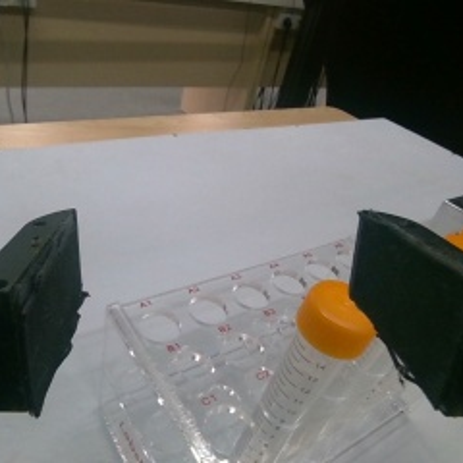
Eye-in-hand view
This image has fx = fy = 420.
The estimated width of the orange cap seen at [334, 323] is 16 mm.
